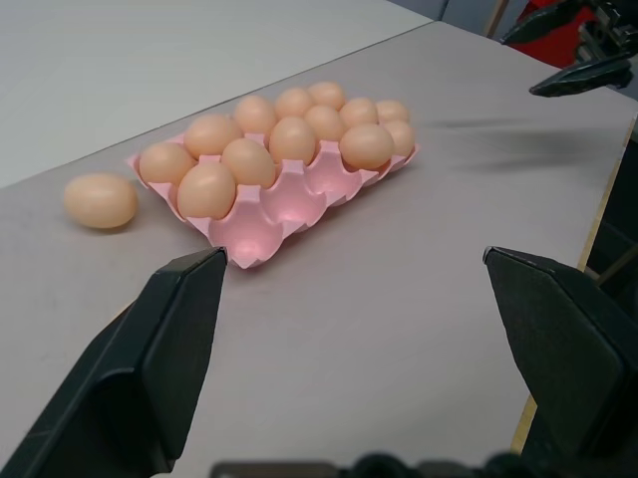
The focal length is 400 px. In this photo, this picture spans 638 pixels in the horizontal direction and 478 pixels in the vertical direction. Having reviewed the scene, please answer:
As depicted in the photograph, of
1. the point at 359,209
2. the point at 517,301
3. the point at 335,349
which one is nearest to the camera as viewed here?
the point at 517,301

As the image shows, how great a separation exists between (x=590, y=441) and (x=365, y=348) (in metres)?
0.185

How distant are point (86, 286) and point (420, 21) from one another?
751mm

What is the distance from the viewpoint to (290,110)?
1.166ft

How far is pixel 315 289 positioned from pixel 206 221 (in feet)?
0.282

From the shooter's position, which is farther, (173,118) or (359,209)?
(173,118)

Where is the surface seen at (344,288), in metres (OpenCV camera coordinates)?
(0.018, 0.033, 0.277)

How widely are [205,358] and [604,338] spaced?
76 millimetres

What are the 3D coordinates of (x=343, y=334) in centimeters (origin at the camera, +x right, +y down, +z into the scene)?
(1.6, 5.9, 25.0)

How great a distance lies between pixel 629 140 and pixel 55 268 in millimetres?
665

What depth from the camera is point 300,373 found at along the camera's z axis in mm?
227

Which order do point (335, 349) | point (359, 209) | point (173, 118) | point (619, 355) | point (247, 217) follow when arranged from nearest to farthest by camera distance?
point (619, 355) → point (335, 349) → point (247, 217) → point (359, 209) → point (173, 118)

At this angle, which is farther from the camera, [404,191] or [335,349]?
[404,191]

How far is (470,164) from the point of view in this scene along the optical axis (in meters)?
0.413

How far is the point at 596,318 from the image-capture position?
0.066m

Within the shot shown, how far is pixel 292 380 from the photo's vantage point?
22.3 centimetres

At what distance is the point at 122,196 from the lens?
26.7cm

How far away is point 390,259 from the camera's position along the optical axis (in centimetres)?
30.4

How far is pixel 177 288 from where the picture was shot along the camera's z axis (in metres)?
0.073

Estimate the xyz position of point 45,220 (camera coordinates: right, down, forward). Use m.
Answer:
(-0.190, -0.014, 0.270)

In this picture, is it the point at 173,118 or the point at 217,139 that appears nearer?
the point at 217,139

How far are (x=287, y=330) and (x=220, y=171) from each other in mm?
117

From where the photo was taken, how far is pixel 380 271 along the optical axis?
0.293 meters
